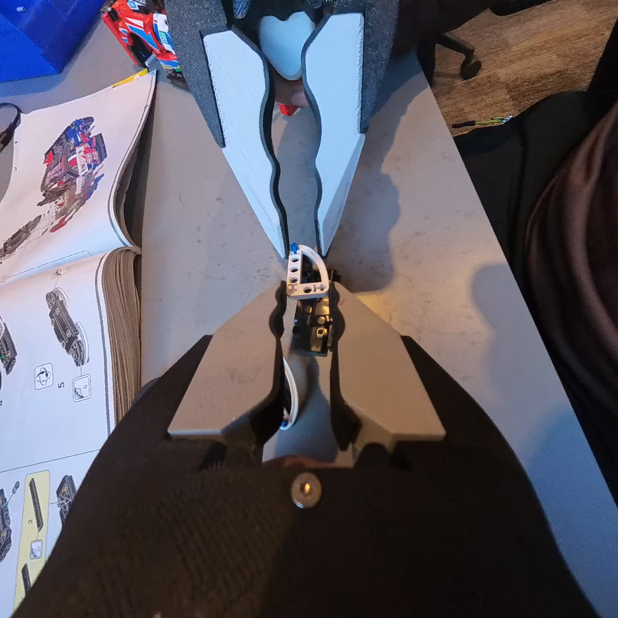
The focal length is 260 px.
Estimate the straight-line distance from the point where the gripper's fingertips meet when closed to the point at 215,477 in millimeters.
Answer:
113

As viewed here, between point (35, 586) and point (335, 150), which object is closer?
point (35, 586)

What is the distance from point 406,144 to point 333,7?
0.113m

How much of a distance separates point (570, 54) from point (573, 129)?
1.320m

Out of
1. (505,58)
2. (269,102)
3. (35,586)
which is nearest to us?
(35,586)

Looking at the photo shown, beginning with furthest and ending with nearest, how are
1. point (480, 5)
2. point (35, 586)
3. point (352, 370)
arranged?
1. point (480, 5)
2. point (352, 370)
3. point (35, 586)

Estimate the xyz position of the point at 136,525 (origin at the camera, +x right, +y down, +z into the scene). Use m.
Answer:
(-0.030, 0.038, 0.045)

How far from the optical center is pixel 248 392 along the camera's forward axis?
7.3 cm

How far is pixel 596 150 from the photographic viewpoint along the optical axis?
0.181 m

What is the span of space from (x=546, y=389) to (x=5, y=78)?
748mm

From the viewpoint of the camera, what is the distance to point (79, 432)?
0.170 meters

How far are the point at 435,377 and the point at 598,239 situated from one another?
0.619 feet

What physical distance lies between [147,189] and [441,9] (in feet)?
0.948

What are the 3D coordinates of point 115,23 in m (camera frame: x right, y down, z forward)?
(-0.214, -0.315, 0.287)

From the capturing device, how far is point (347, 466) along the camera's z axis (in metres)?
0.146

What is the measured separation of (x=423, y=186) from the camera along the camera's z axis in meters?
0.187

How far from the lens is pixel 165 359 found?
0.634ft

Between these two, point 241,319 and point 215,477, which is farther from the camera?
point 241,319

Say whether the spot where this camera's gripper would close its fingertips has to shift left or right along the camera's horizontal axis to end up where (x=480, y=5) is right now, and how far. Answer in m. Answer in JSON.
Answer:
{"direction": "right", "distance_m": 0.137}

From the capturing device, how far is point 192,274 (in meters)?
0.211

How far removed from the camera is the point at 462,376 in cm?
14.7

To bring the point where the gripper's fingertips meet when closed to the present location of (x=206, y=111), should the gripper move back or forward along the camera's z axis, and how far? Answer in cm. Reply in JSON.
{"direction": "back", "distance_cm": 2.9}

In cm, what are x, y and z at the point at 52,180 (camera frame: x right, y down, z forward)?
(-28.0, -14.0, 28.3)

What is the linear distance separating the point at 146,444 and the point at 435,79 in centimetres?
153.1

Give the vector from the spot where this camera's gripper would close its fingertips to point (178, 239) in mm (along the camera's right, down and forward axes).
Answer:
(-113, -45, 73)

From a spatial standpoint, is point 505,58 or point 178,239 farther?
point 505,58

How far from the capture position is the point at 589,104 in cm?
24.1
